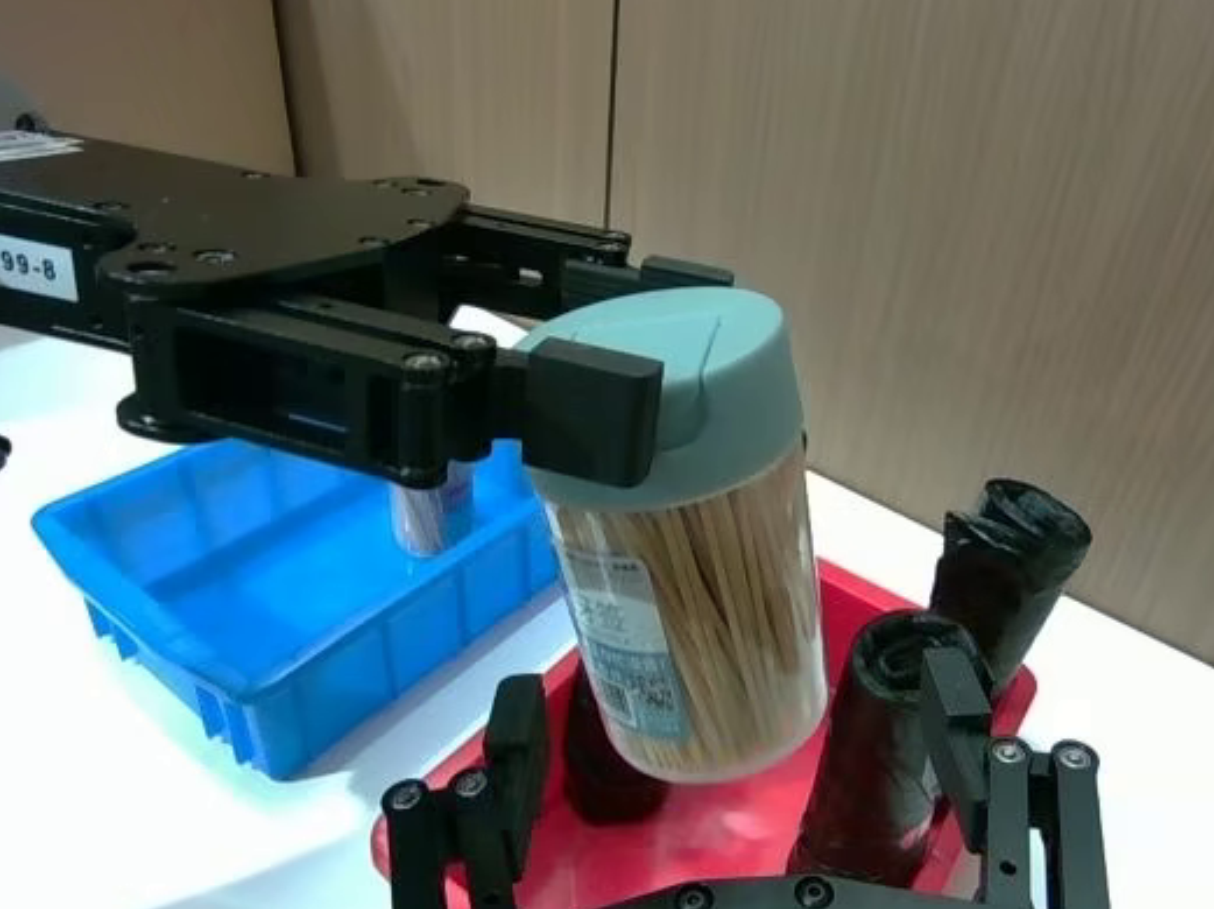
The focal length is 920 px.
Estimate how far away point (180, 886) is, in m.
0.366
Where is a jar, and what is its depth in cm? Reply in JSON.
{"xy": [688, 569], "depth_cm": 15.1}
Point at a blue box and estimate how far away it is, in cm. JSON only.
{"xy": [238, 565], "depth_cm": 52.1}
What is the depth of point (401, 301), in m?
0.168
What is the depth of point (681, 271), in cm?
18.4
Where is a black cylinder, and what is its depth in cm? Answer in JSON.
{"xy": [1010, 558], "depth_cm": 36.1}
